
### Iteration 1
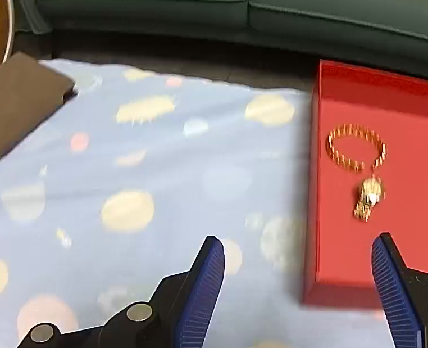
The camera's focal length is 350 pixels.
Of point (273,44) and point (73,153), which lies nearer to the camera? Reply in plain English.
Out of point (273,44) and point (73,153), closest to the camera is point (73,153).

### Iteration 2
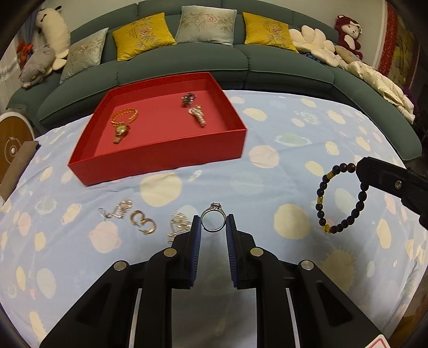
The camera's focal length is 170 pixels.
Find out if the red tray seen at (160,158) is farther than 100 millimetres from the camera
Yes
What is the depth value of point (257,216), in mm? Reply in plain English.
From where the picture was taken, point (257,216) is about 179 millimetres away.
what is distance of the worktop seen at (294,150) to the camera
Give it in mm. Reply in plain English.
The worktop seen at (294,150) has a depth from the camera of 246 millimetres.

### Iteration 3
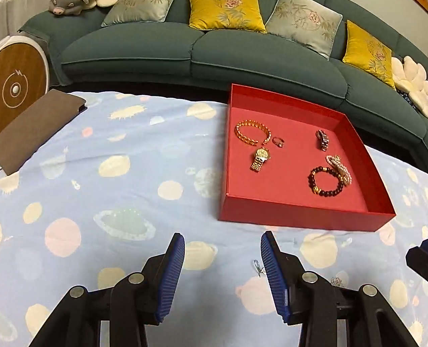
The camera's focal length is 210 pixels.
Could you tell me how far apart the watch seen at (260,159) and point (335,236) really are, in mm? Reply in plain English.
Point (335,236) lies at a distance from the watch seen at (260,159) of about 147 millimetres.
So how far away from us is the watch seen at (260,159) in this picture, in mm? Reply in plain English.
In this image, the depth of the watch seen at (260,159) is roughly 281 millimetres.
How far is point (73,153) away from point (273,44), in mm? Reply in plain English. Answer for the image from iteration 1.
Straight-line distance, point (73,153) to point (273,44): 715 millimetres.
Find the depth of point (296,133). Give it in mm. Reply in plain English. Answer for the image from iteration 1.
In camera coordinates, point (296,133) has a depth of 334 millimetres.
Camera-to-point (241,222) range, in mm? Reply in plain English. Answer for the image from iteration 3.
Looking through the camera, point (241,222) is about 229 millimetres away.
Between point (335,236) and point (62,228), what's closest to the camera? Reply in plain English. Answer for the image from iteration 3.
In the comparison between point (335,236) and point (62,228), the closer to the camera is point (62,228).
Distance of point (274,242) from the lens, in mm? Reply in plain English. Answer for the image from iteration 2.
The picture puts point (274,242) at a depth of 161 millimetres.
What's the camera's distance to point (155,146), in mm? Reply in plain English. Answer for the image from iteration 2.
The camera is separated from point (155,146) by 176 millimetres.
